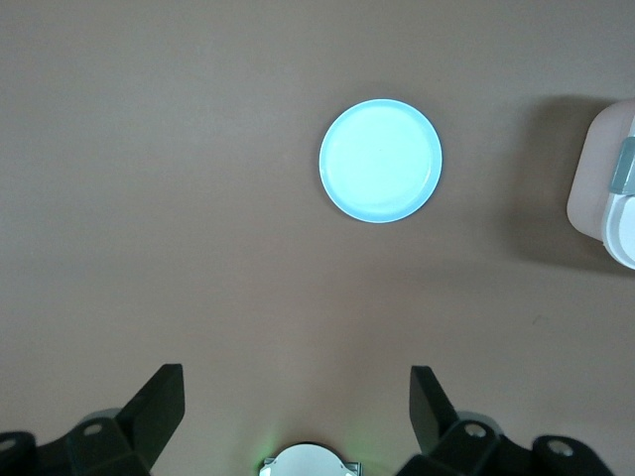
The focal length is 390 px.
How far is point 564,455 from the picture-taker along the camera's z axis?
92 millimetres

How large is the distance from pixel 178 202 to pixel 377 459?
594 millimetres

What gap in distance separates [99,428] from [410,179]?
555 mm

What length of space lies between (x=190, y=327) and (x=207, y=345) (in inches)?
1.79

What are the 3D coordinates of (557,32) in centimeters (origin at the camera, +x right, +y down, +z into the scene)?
(33.8, -30.1, 54.6)

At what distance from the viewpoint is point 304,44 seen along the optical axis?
57.0 centimetres

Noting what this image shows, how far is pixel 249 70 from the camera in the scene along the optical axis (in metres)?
0.58

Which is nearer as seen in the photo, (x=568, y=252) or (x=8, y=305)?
(x=568, y=252)

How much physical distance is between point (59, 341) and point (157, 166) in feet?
1.27

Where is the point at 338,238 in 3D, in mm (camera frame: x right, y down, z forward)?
(30, -6, 632)

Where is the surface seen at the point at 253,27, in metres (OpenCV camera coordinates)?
(-0.100, -0.321, 0.569)

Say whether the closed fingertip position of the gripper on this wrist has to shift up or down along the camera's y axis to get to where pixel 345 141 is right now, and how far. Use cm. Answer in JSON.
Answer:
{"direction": "up", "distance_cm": 21.8}

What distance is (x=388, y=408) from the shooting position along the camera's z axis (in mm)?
696

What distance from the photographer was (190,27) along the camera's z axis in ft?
1.88

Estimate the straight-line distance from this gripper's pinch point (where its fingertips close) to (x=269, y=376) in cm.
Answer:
56.8

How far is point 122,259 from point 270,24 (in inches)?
17.90

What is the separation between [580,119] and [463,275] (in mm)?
290

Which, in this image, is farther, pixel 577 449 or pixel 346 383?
pixel 346 383

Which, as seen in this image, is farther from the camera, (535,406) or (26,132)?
(535,406)

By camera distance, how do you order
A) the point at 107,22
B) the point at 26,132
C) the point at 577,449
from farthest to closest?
1. the point at 26,132
2. the point at 107,22
3. the point at 577,449

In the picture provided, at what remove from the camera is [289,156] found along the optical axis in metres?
0.61

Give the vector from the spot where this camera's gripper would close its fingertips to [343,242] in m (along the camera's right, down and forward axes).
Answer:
(0.048, -0.062, 0.469)

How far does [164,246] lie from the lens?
0.65m

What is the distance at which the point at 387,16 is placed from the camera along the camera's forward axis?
1.820 ft

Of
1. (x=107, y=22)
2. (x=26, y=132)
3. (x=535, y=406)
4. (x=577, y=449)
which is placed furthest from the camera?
(x=535, y=406)

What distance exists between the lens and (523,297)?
2.081 feet

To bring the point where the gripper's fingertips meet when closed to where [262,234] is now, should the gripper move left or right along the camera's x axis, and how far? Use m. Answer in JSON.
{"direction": "left", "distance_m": 0.086}
